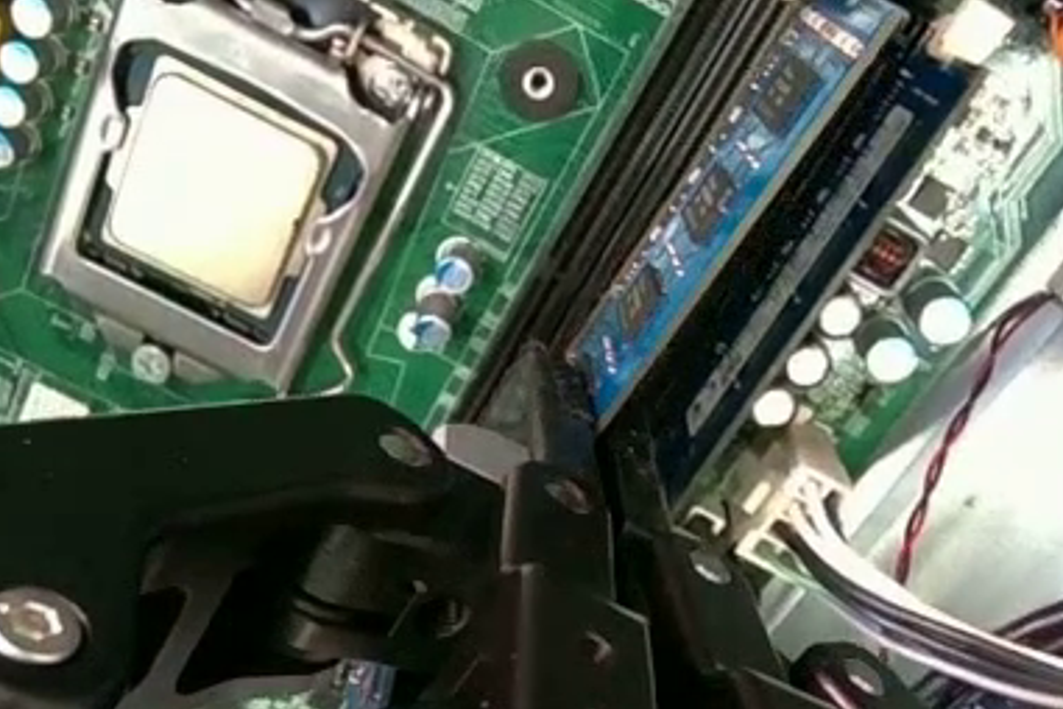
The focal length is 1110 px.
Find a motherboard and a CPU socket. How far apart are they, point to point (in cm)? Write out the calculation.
Motherboard: pixel (4, 135), depth ≈ 17.2 cm
CPU socket: pixel (244, 177), depth ≈ 17.2 cm
Gap across the image ≈ 3.8 cm
Depth gap = 17.2 − 17.2 = 0.0 cm
Straight-line distance = √(gap across the image² + depth gap²) = √(3.8² + 0.0²) = 3.8 cm
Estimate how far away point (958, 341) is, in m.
0.18
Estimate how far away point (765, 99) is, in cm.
15.2
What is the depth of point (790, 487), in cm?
17.3
